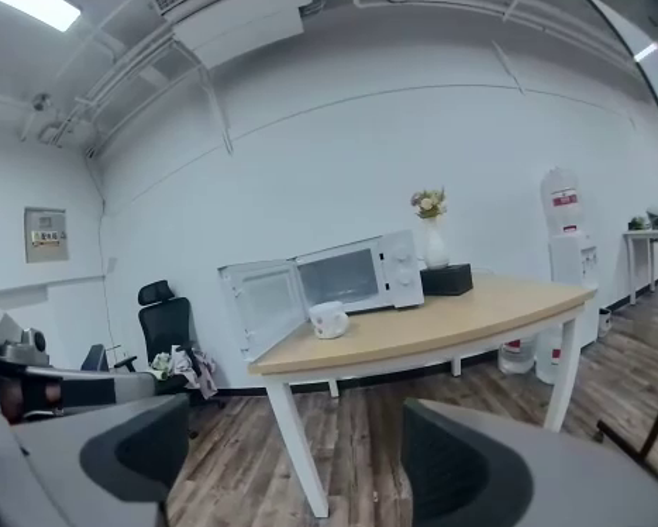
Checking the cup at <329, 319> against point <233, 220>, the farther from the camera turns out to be point <233, 220>.
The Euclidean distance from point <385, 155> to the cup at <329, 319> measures 1.38 m.
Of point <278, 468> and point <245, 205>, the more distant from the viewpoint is point <245, 205>.
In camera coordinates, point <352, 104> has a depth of 1.53 m.
